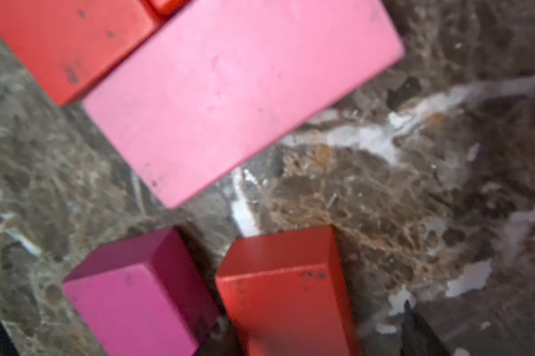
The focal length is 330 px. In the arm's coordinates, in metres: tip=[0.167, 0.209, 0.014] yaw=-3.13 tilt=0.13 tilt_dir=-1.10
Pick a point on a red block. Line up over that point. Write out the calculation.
Red block: at (293, 337)
Spot straight below the gripper: (319, 329)
Error right in the image ≈ -0.006 m
Error up in the image ≈ 0.005 m (measured in the arm's xy plane; from this camera angle, the point appears below the landing spot)
Image right, in the arm's axes = (cos(yaw), sin(yaw)) = (cos(-3.13), sin(-3.13)) = (-1.000, -0.012)
Image up, in the arm's axes = (-sin(yaw), cos(yaw)) = (0.012, -1.000)
Move = error right × image right + error up × image up = -0.006 × (-1.000, -0.012) + 0.005 × (0.012, -1.000) = (0.006, -0.005) m
Goal = tip + move = (0.167, 0.209) + (0.006, -0.005) = (0.173, 0.204) m
Length of the move = √(0.006² + (-0.005)²) = 0.008 m
Already lined up (within 0.02 m)? 0.008 < 0.02, so yes
